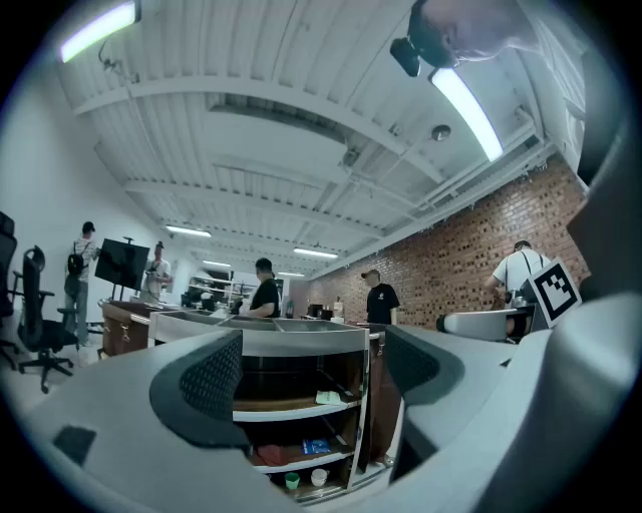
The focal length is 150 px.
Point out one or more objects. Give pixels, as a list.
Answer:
- green packet [328,398]
- blue packet [317,447]

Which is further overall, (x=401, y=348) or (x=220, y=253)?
(x=220, y=253)

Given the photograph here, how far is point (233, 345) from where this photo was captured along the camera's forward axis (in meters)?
0.068

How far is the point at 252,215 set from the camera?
10.484 ft

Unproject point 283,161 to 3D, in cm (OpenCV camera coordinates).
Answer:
(-41.0, -102.8, 149.9)

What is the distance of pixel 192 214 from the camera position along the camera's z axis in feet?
9.868

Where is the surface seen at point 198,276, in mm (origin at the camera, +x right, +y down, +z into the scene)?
(-4416, 790, 4570)

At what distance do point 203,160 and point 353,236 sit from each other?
12.058ft

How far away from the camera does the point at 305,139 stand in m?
1.259

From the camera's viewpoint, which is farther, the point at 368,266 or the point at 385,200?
the point at 368,266

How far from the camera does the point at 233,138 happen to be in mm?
1168

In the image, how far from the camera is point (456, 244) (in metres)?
1.958

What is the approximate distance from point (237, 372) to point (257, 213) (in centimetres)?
347.3

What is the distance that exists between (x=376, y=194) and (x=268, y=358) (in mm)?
2440

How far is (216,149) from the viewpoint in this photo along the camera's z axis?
49.62 inches

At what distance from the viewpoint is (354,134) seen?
1468 mm

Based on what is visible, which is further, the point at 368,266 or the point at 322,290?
the point at 322,290

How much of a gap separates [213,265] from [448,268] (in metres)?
6.618
